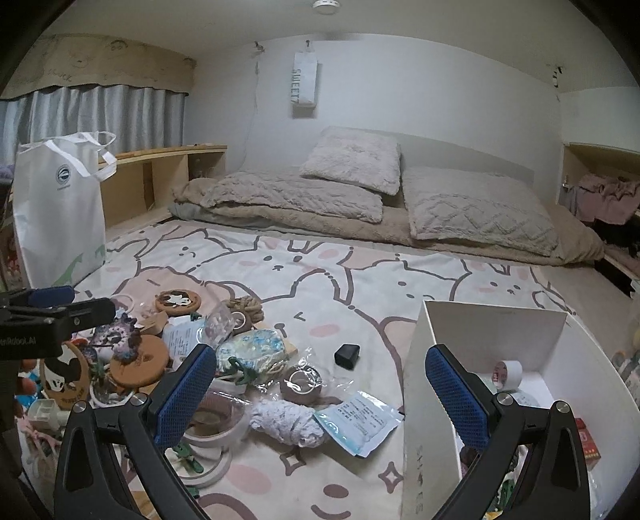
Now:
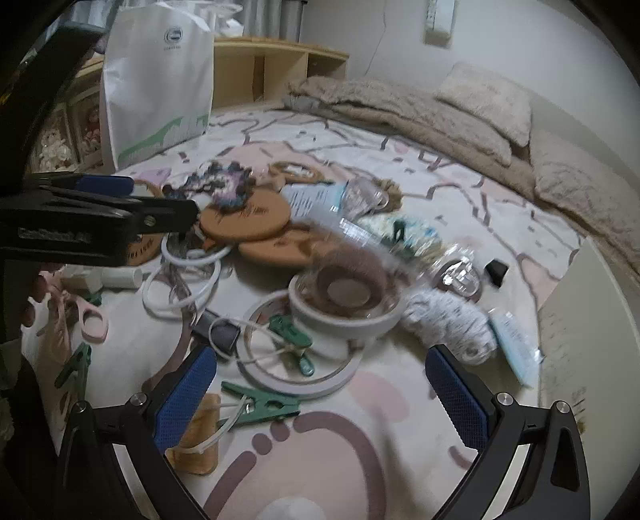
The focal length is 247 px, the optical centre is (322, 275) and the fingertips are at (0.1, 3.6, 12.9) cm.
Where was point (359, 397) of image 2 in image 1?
[234, 481]
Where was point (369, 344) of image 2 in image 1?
[236, 445]
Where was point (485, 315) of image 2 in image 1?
[311, 411]
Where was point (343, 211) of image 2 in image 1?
[210, 340]
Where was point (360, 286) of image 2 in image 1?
[210, 414]
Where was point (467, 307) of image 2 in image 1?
[291, 410]
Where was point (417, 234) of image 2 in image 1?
[265, 348]
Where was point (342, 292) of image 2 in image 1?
[203, 417]
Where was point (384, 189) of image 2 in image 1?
[241, 309]
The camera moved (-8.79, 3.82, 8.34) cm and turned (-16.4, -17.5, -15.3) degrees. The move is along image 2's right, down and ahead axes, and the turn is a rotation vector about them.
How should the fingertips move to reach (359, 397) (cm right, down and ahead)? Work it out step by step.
Match in image 1: (234, 481)
Lens distortion: too large to triangulate
Estimated depth ≈ 14.6 cm
Right of the camera ≈ 2.4 cm
Down from the camera ≈ 7.9 cm
Offset = (right, down, depth) - fingertips = (2.4, 7.9, 14.6) - (0.1, 3.6, 12.9) = (2.3, 4.3, 1.7) cm
If I closed now, would that point be between the fingertips? no
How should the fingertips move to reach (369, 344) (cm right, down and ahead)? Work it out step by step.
Match in image 1: (236, 445)
Lens distortion: too large to triangulate
Estimated depth ≈ 17.6 cm
Right of the camera ≈ 3.4 cm
Down from the camera ≈ 5.1 cm
Offset = (right, down, depth) - fingertips = (3.4, 5.1, 17.6) - (0.1, 3.6, 12.9) = (3.3, 1.5, 4.7) cm
If I closed now, would that point be between the fingertips? no
